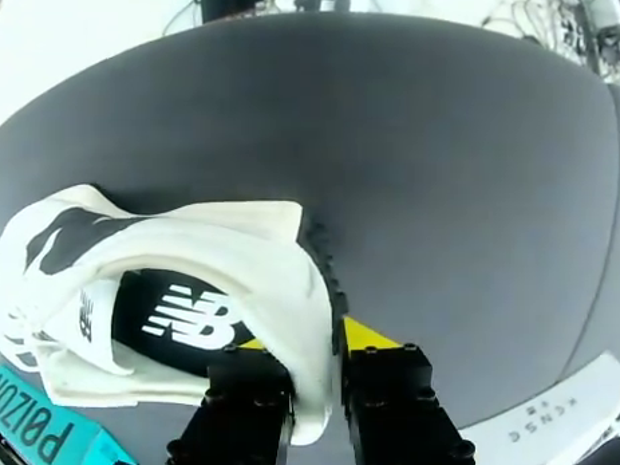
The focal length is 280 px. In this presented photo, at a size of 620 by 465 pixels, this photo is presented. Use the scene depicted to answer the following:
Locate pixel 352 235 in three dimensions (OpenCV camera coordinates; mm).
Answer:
(26, 2, 171)

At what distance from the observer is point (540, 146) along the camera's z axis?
0.15 meters

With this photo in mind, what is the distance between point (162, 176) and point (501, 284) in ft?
0.84

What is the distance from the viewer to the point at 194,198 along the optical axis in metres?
0.17

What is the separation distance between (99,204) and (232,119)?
0.11m

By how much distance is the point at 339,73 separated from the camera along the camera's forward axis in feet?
0.47

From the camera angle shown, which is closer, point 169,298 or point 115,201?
point 169,298

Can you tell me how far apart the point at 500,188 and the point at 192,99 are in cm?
20.9

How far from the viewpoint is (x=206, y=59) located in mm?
139

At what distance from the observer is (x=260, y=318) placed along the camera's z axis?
8.7 centimetres

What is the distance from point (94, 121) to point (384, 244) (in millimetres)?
222

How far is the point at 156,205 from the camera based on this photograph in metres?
0.17

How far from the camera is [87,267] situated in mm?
95

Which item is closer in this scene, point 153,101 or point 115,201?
point 153,101

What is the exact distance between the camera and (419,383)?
7.4cm

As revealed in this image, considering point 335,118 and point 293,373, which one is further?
point 335,118

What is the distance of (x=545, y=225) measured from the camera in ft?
0.56

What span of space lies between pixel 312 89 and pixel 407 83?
0.06 m

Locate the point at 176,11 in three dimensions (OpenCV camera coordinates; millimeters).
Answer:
(-457, -712, 640)

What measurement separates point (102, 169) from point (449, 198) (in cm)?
23.9

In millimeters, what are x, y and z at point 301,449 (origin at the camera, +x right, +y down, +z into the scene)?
(-12, 243, 248)
